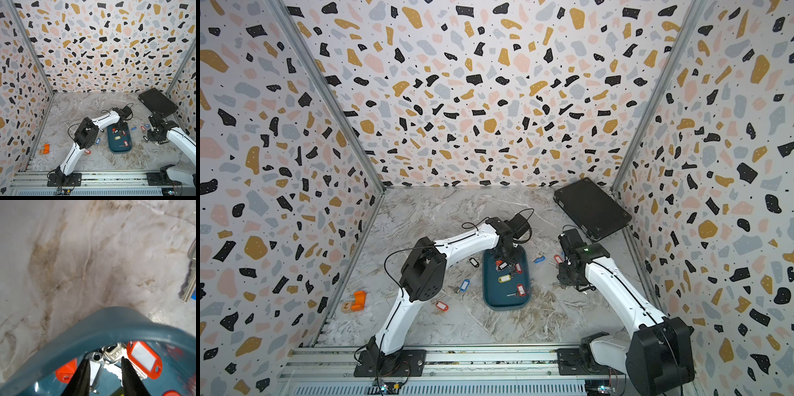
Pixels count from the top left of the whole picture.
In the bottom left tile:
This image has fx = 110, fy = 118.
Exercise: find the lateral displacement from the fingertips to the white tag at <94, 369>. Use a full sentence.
I need to move sideways to line up with the white tag at <94, 369>, and the move is 0.5 in to the left.
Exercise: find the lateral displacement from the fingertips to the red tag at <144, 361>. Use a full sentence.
I need to move sideways to line up with the red tag at <144, 361>, and the move is 1.5 in to the right.
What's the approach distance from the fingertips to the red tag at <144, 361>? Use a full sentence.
The remaining forward travel before the fingers are even with the red tag at <144, 361> is 0.4 in.
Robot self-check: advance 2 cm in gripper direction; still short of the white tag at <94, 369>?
No
